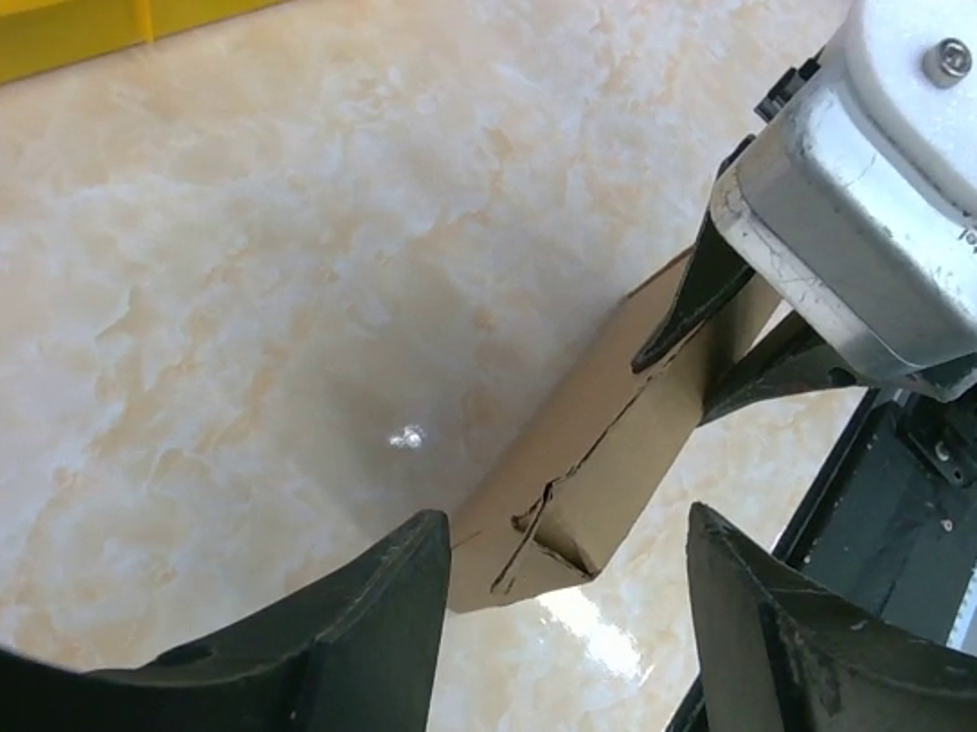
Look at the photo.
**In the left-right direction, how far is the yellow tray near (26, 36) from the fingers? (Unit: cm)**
For the yellow tray near (26, 36): 21.2 centimeters to the left.

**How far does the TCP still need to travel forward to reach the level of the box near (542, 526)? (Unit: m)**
Around 0.025 meters forward.

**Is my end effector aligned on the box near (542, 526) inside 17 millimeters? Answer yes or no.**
No.

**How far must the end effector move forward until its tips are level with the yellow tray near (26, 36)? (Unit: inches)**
The yellow tray near (26, 36) is 8.3 inches ahead.

